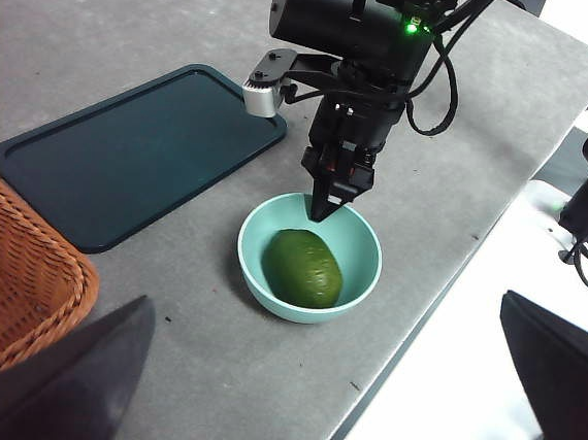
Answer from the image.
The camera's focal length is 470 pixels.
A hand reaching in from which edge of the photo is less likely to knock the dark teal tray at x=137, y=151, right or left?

Right.

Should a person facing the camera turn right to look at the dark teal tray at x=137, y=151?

Yes.

